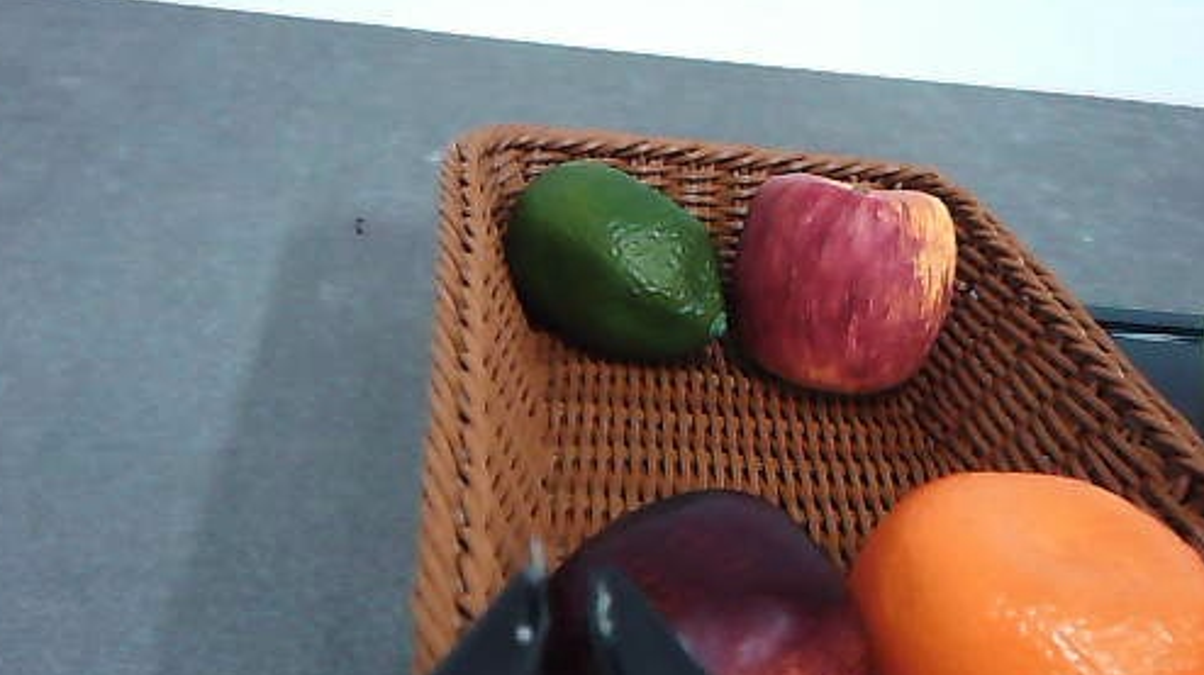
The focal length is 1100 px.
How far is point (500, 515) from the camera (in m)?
0.235
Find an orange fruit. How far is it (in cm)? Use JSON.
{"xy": [1049, 632], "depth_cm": 21.2}
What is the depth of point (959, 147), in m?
0.646
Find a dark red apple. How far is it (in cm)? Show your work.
Location: (844, 271)
Opposite edges: (734, 269), (948, 302)
Span in pixels = sqrt((948 - 734)^2 + (302 - 269)^2) = 217 px
Real span: about 6.8 cm
Distance from the camera = focal length * real span / span in pixels = 1100 * 6.8 / 217 = 34.5 cm
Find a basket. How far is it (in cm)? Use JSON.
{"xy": [556, 437], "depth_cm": 33.7}
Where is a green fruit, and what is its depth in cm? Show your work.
Location: (610, 264)
Opposite edges: (515, 212), (725, 325)
Span in pixels = sqrt((725 - 515)^2 + (325 - 212)^2) = 238 px
Real span: about 7.9 cm
Distance from the camera = focal length * real span / span in pixels = 1100 * 7.9 / 238 = 36.5 cm
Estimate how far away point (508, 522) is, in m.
0.258
